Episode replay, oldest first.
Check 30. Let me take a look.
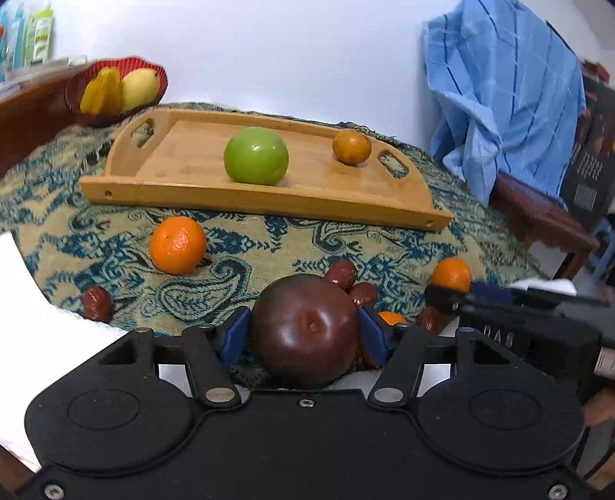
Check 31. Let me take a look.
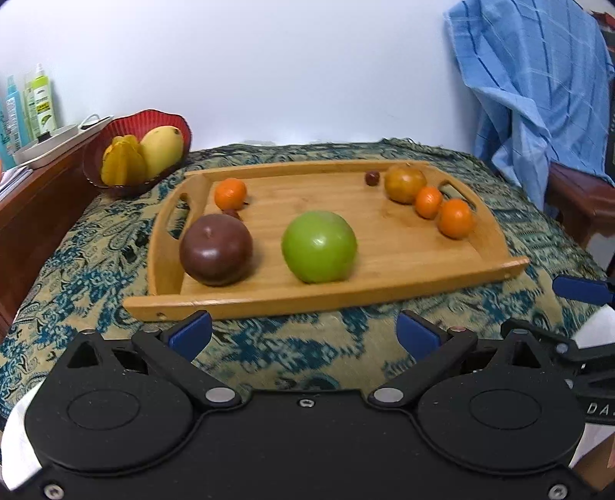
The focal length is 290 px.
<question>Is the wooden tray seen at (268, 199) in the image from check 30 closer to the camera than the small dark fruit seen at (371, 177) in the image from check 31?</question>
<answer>yes</answer>
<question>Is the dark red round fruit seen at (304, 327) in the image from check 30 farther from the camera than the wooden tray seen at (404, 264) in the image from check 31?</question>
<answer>no</answer>
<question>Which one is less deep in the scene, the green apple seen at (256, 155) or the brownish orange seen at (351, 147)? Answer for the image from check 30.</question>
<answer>the green apple</answer>
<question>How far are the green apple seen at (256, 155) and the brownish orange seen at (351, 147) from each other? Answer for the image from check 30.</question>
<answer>17.2 cm</answer>
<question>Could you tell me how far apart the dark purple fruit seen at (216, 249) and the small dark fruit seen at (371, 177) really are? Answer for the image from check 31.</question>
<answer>24.7 cm</answer>
